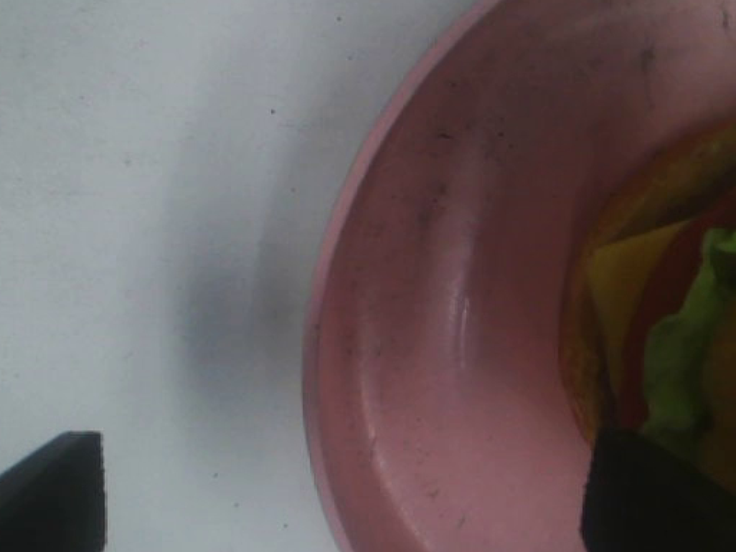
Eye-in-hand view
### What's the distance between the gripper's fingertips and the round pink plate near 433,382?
Measured from the fingertips, the round pink plate near 433,382 is 7.0 centimeters away.

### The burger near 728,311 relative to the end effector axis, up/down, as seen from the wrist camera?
In the gripper's frame, the burger near 728,311 sits relative to its pointing line, up or down, at 2.6 centimeters up.

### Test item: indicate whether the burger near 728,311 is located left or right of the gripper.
In the photo, the burger near 728,311 is found to the right of the gripper.

